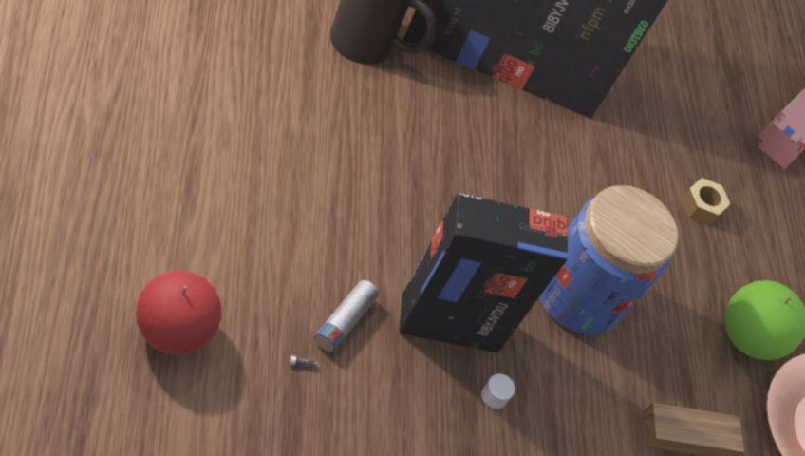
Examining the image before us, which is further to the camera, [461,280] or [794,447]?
[794,447]

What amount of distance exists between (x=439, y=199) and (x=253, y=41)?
9.61 inches

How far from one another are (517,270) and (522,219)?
4.1cm

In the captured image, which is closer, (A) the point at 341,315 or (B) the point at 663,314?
(A) the point at 341,315

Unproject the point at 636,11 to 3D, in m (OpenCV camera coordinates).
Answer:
(0.219, -0.202, 1.129)

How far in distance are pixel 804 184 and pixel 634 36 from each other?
28.3cm

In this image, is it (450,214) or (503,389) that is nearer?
(450,214)

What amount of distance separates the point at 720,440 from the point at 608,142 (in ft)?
1.104

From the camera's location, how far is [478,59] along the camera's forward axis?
123.3cm

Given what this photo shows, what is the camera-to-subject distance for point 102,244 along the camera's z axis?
3.349ft

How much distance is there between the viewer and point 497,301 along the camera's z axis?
996 millimetres

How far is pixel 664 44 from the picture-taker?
4.421 ft

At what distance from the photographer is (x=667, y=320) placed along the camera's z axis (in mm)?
1140

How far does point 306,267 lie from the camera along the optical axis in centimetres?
106.3

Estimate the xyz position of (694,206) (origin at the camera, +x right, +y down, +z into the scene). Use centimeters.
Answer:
(29.2, -2.1, 120.7)

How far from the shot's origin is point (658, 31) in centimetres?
135.5

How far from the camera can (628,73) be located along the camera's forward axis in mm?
1306

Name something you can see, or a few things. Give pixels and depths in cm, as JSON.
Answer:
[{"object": "nut", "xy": [710, 196], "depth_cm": 122.9}, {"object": "mug", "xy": [377, 28], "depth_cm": 116.7}]
